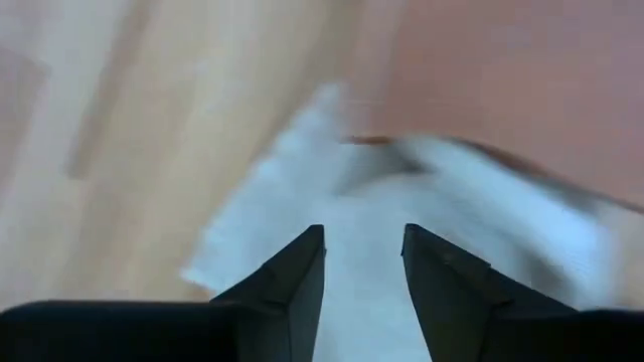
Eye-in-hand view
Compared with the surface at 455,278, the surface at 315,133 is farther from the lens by 13.9 cm.
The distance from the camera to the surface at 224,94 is 20.3 cm.
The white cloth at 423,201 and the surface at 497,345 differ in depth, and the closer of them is the surface at 497,345.
